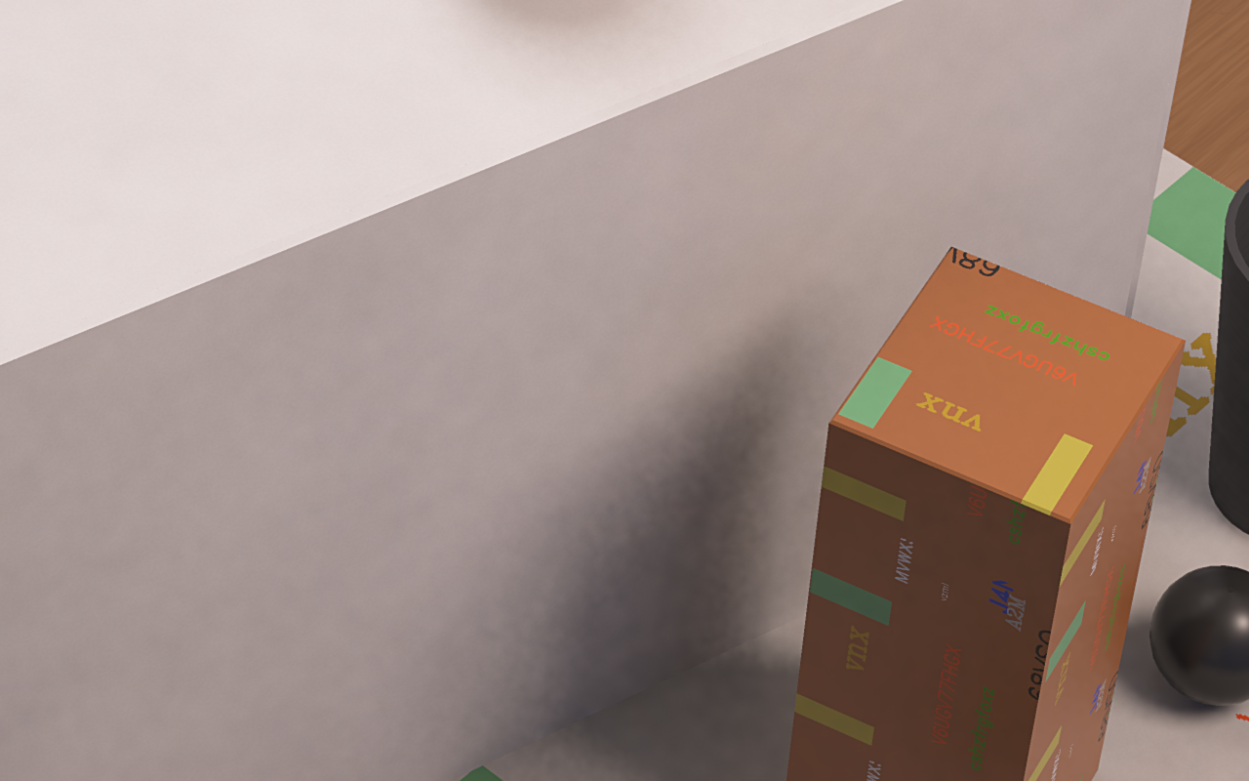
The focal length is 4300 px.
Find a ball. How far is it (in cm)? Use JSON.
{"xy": [1204, 635], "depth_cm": 129.0}
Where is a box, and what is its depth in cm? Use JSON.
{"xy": [981, 536], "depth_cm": 113.4}
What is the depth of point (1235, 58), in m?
2.587
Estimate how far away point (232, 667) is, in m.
1.186
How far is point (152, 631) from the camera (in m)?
1.155
